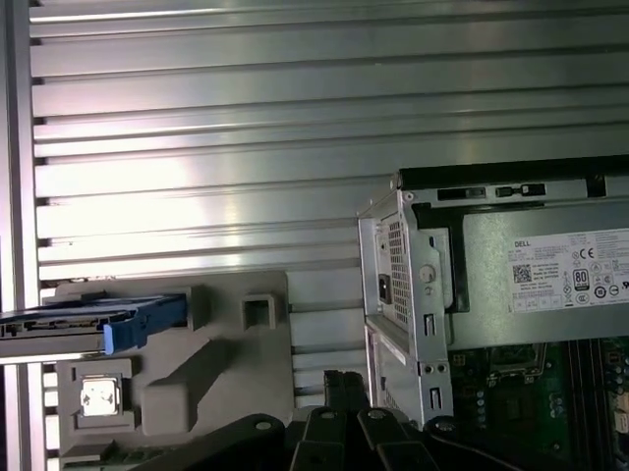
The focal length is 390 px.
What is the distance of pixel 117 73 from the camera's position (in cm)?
38.0

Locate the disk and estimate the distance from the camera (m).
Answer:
(85, 320), 0.218 m

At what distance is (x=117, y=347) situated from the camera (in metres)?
0.208

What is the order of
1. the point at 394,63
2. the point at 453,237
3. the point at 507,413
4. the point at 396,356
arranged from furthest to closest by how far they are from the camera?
1. the point at 394,63
2. the point at 507,413
3. the point at 396,356
4. the point at 453,237

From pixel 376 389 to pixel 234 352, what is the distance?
0.136 meters

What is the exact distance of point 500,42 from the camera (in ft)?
1.281

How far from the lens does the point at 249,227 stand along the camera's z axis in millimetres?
376

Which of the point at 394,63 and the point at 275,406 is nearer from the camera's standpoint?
the point at 275,406

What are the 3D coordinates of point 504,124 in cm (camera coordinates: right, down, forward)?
(19.1, -11.7, 38.7)

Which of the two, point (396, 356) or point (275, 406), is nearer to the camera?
point (396, 356)

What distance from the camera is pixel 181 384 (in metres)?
0.227

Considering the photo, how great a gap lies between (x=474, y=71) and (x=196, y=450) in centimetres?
41.6

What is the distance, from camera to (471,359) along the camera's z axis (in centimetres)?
35.4

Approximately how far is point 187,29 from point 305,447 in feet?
1.343

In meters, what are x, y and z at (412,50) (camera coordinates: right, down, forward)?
(0.098, -0.191, 0.388)

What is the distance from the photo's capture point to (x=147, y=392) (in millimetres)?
224

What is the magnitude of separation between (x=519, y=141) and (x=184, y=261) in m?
0.352

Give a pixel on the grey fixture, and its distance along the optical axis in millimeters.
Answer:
(212, 377), 317 millimeters

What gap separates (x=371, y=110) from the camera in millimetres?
384
